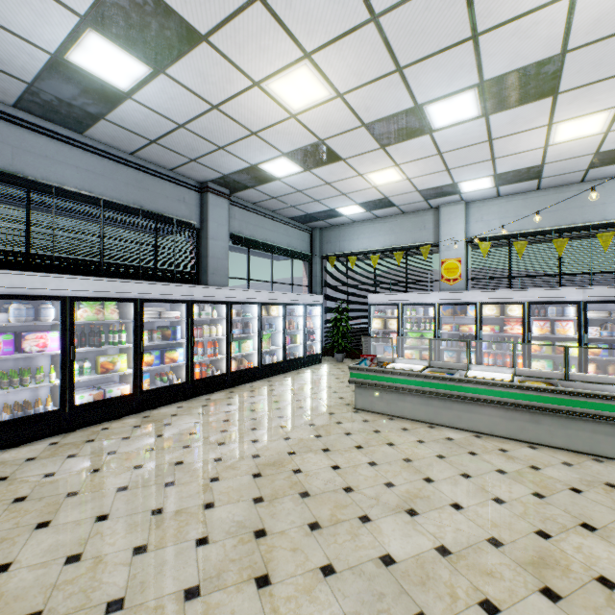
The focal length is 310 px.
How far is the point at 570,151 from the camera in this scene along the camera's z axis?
6234 millimetres

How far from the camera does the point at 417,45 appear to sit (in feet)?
12.3

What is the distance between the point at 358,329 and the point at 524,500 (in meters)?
8.58

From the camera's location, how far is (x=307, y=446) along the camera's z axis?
13.3 feet

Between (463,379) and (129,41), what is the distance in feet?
20.3

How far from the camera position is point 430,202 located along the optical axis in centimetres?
917

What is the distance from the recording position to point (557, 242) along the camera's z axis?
781cm

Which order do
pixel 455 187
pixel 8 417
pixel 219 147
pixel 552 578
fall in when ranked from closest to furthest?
pixel 552 578, pixel 8 417, pixel 219 147, pixel 455 187

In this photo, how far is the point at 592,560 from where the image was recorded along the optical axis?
219cm

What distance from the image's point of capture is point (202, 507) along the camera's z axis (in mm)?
2783

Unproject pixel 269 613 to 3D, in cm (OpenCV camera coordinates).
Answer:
(-22, 180, 181)

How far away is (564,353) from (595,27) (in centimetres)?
392

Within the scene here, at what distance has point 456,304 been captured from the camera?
8.30 m

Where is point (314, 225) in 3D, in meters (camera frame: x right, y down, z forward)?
(0.27, -3.11, 11.65)

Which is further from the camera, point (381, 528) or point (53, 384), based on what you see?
point (53, 384)

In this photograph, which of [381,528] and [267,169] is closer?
[381,528]

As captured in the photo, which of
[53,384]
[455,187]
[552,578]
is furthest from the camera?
[455,187]

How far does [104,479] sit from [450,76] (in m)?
6.55

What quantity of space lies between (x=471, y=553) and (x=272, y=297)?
22.0ft

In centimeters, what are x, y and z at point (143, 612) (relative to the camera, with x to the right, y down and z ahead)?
(-97, 180, 182)

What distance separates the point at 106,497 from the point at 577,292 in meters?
9.17

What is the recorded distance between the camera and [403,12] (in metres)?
3.32

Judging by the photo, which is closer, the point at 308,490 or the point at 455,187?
the point at 308,490
